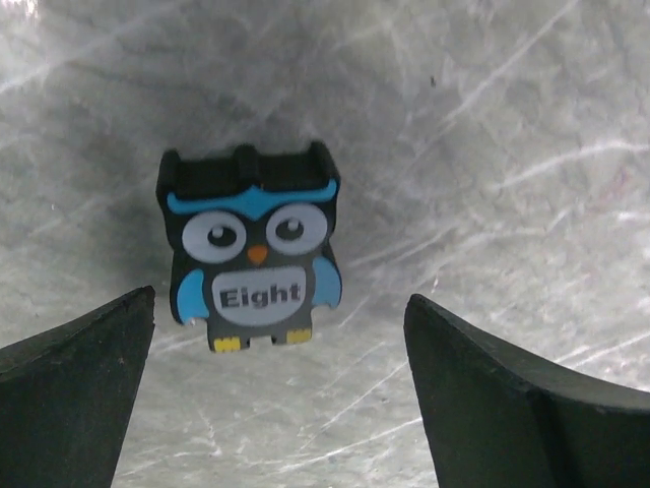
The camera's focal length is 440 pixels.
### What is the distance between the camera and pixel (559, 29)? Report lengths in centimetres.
12.4 centimeters

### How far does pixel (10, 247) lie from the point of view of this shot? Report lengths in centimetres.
13.0 centimeters

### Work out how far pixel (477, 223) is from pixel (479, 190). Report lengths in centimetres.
1.4 centimeters

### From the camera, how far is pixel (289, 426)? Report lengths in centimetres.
22.7 centimeters

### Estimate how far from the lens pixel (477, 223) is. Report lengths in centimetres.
16.3 centimeters

